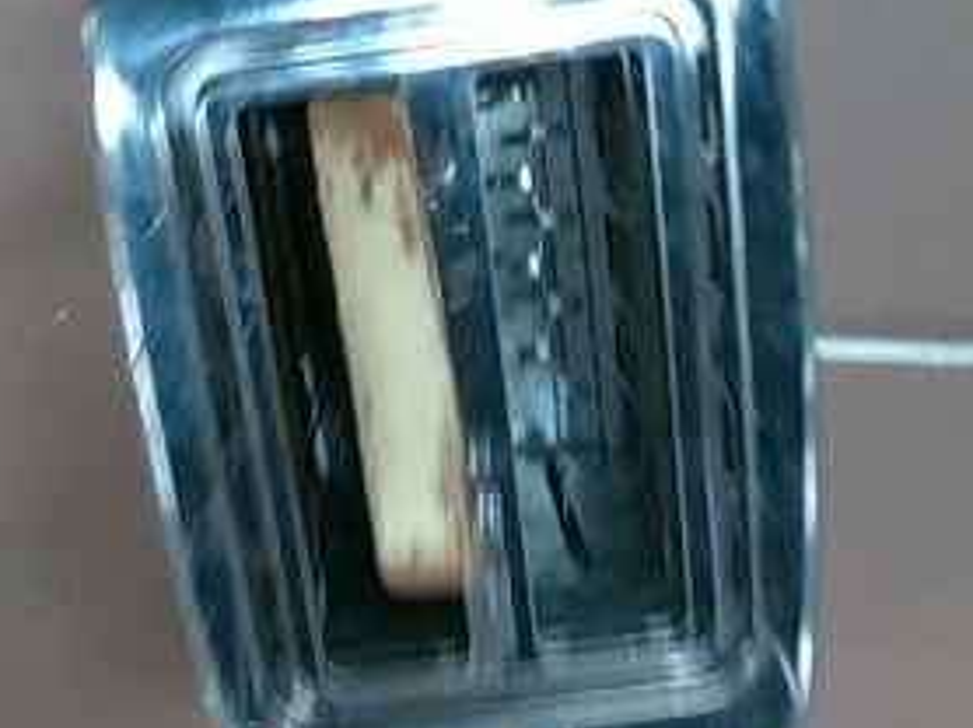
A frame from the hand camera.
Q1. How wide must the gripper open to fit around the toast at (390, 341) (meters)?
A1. 0.022 m, roughly.

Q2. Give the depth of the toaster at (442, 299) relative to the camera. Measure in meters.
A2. 0.297 m or so.

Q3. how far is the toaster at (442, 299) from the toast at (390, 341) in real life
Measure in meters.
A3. About 0.015 m.

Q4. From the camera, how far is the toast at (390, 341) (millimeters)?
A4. I'd estimate 295 mm.

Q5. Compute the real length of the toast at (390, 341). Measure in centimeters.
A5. Approximately 11.5 cm.

